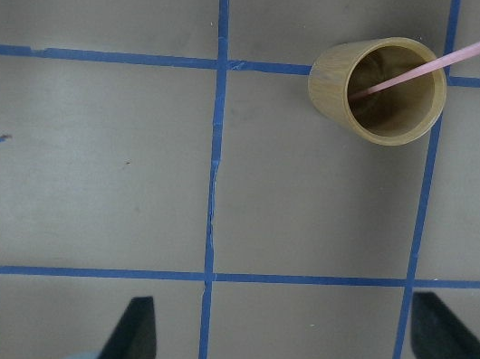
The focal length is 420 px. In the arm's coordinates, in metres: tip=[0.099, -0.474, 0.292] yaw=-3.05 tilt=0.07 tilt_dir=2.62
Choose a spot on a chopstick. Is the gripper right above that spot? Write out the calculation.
Chopstick: pixel (464, 51)
Going straight down, the gripper lands at: (243, 162)
Offset right in the picture ≈ 0.146 m
Offset up in the picture ≈ 0.101 m
Picture right, in the arm's axes = (cos(yaw), sin(yaw)) = (cos(-3.05), sin(-3.05)) = (-0.996, -0.091)
Picture up, in the arm's axes = (-sin(yaw), cos(yaw)) = (0.091, -0.996)
Move = offset right * picture right + offset up * picture up = 0.146 * (-0.996, -0.091) + 0.101 * (0.091, -0.996) = (-0.136, -0.114) m
New position = tip + move = (0.099, -0.474) + (-0.136, -0.114) = (-0.037, -0.588) m
Length of the move = sqrt((-0.136)^2 + (-0.114)^2) = 0.177 m
Lined up (within 0.02 m)? 0.177 >= 0.02, so no
